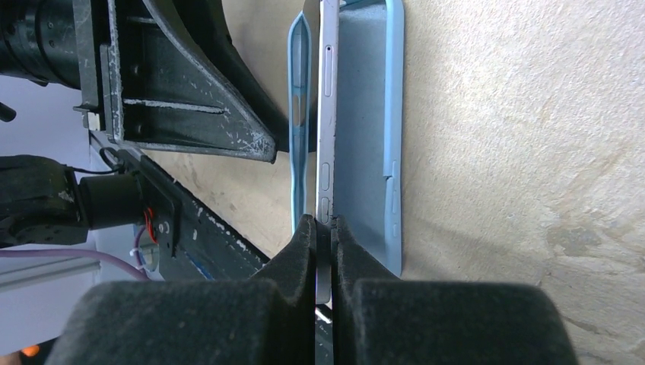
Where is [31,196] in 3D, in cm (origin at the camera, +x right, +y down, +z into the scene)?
(-27.9, 0.8, 30.6)

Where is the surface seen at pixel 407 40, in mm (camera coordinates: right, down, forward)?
(37, -70, 155)

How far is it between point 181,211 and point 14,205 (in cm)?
13.9

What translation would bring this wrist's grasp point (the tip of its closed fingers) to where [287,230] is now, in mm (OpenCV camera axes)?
(-27, 15, 86)

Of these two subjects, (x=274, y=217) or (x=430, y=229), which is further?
(x=274, y=217)

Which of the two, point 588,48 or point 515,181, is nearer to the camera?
point 588,48

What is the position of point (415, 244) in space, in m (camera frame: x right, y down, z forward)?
(0.044, 0.028, 0.165)

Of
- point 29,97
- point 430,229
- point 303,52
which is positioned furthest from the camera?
point 29,97

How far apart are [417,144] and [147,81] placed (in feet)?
0.469

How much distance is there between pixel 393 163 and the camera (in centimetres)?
16.2

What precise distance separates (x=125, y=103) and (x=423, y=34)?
0.487ft

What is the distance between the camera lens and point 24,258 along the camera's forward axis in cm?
57.9

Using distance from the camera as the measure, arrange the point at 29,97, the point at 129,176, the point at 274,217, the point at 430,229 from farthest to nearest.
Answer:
the point at 29,97 → the point at 129,176 → the point at 274,217 → the point at 430,229

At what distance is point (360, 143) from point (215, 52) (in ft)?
0.354

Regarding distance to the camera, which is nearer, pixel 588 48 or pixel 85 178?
pixel 588 48

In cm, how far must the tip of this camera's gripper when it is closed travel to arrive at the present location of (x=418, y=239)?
5.0

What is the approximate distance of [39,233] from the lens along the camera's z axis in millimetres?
316

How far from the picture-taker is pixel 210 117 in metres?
0.174

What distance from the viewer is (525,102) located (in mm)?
125

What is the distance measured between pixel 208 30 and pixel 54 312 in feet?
2.981

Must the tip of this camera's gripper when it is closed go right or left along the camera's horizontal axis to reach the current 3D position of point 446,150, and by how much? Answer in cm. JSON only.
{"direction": "right", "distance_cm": 5.5}

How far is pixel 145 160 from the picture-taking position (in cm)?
41.5

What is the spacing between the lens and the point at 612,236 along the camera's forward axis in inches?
4.40

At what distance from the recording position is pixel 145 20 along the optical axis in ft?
0.520

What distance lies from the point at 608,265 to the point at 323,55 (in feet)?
0.415

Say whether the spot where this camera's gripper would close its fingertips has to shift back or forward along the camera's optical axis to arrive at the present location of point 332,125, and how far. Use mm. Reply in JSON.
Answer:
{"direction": "back", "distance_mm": 20}

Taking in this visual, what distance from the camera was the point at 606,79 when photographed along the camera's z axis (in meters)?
0.108
